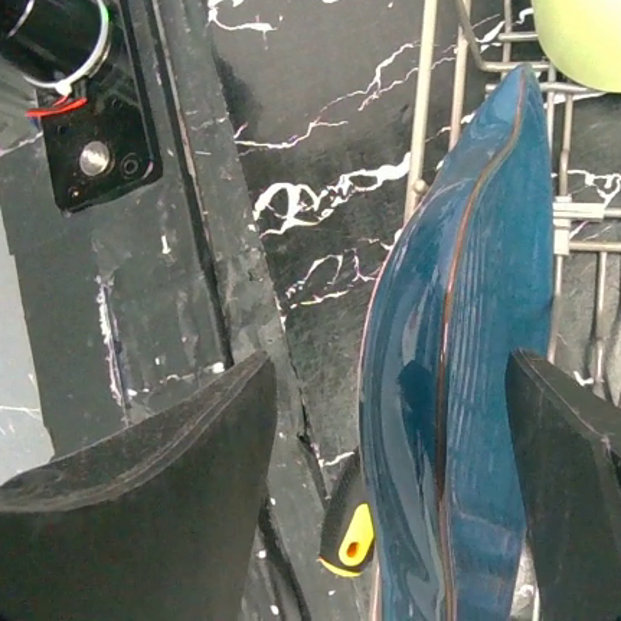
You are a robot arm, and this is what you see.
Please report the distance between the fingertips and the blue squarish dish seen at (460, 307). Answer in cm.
2.7

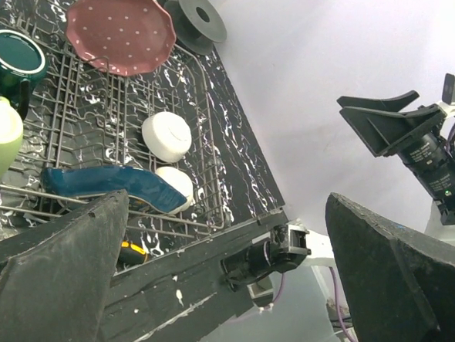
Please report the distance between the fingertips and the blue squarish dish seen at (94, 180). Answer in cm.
31.8

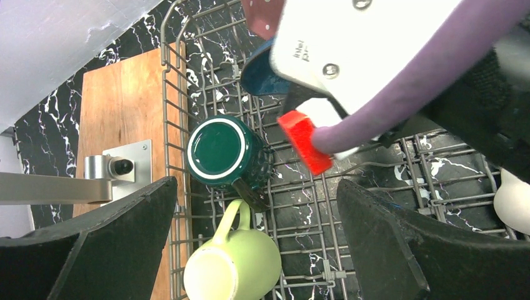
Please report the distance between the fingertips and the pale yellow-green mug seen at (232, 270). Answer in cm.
12.9

